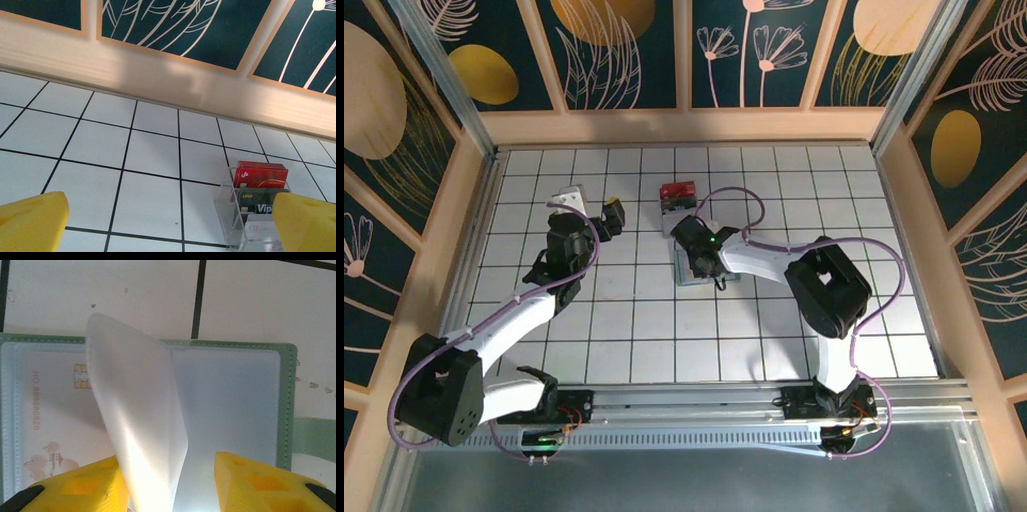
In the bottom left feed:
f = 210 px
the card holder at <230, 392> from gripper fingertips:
4.9 centimeters.
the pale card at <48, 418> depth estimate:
9.7 centimeters.
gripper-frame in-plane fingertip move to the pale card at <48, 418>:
Left 5.9 centimeters, then up 1.6 centimeters.
